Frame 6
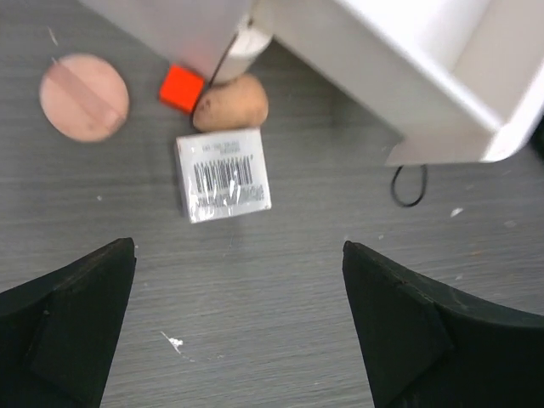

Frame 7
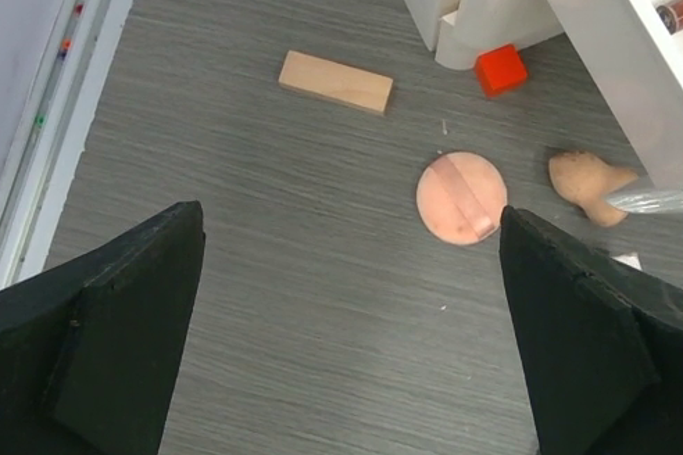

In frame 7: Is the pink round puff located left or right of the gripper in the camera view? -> right
